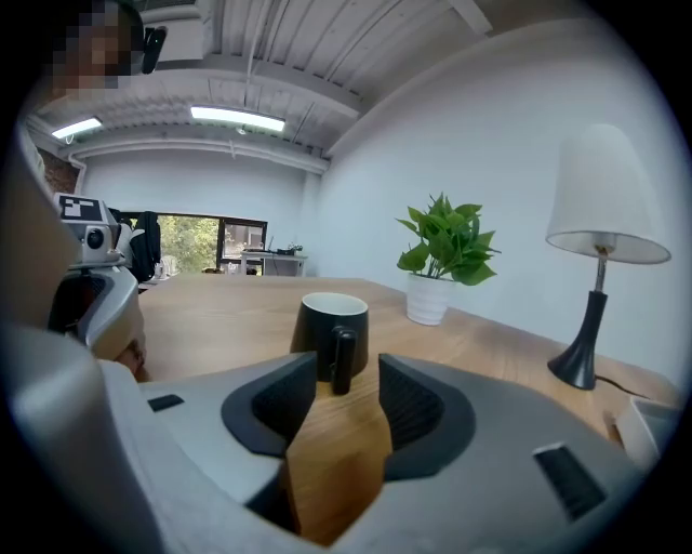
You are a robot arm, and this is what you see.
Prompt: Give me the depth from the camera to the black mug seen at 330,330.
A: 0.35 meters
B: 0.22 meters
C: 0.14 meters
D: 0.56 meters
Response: C

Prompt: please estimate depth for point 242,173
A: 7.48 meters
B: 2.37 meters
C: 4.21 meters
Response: B

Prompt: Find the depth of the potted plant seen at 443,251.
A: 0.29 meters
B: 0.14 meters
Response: A

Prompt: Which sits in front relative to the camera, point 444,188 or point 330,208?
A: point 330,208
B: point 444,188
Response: B

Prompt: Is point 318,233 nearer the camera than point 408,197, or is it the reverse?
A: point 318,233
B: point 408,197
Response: B

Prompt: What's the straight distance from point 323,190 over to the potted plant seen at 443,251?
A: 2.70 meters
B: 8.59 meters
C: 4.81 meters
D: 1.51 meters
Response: A

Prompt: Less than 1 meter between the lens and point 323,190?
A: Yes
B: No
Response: B

